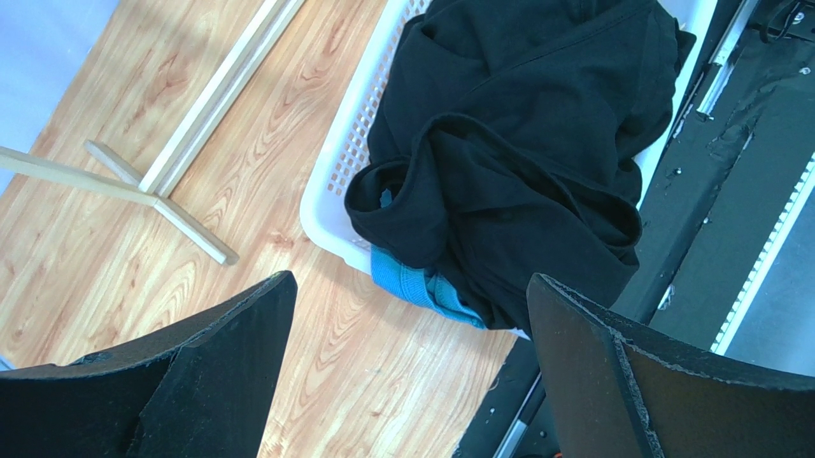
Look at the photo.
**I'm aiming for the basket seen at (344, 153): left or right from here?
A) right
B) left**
B

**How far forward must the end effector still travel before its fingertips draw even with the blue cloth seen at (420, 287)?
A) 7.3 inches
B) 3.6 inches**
B

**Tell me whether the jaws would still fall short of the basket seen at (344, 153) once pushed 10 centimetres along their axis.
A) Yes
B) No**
A

